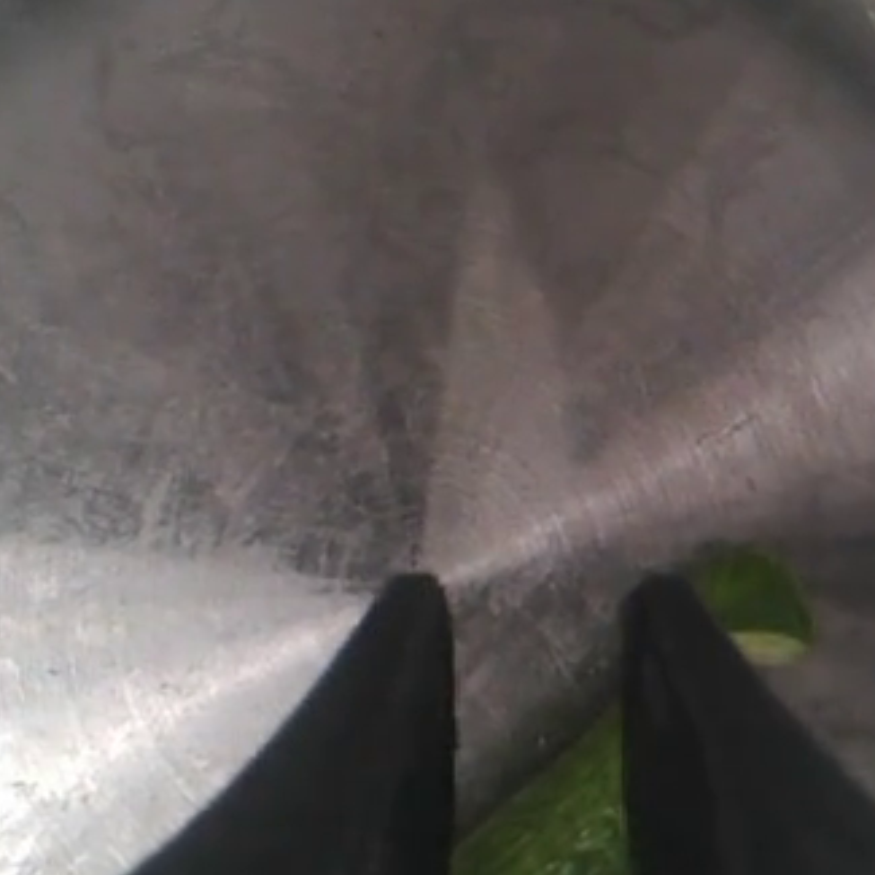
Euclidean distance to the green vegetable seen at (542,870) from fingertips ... 8.1 cm.
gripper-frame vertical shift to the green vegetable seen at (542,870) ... 6.6 cm down.
